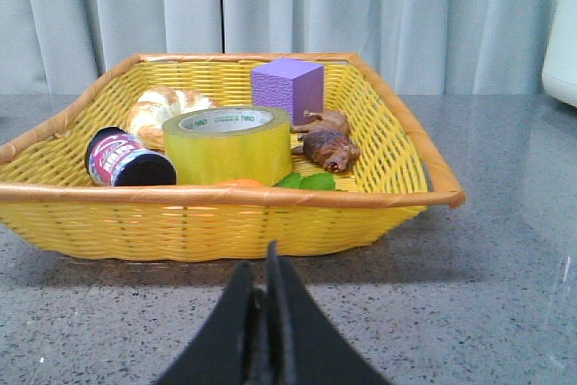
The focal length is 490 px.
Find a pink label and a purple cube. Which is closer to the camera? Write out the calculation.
Pink label: pixel (128, 160), depth ≈ 34.6 cm
Purple cube: pixel (288, 88), depth ≈ 51.5 cm
Compare the depths: 34.6 < 51.5
Closer: pink label
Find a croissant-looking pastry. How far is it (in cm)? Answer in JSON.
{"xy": [160, 109], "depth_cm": 49.6}
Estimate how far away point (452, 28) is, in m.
0.718
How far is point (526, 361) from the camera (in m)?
0.235
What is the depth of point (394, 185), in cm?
33.4
